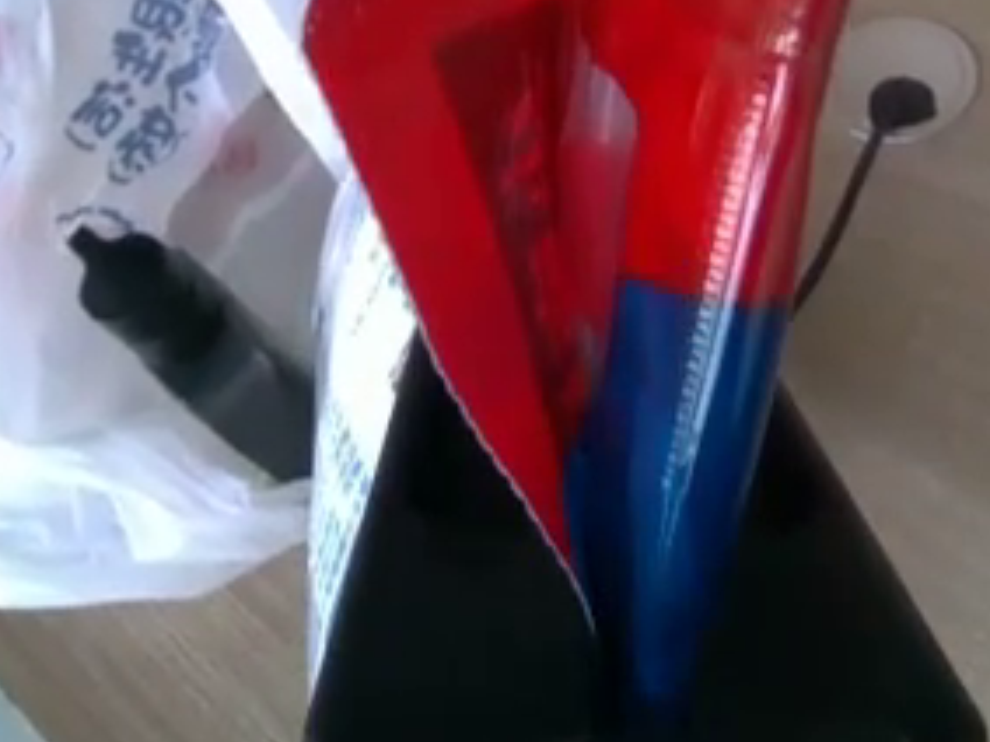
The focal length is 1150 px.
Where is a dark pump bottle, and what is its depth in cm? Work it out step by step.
Location: (152, 292)
Opposite edges: (162, 383), (239, 302)
Apparent size = √((239 - 162)² + (383 - 302)²) = 112 px
True size ≈ 3.5 cm
Depth = focal length × true size / apparent size = 1150 × 3.5 / 112 = 35.9 cm
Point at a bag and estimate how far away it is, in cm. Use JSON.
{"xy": [127, 110], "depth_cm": 53.5}
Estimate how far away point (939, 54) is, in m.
0.44
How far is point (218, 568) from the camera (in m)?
0.42
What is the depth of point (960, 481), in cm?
36.8
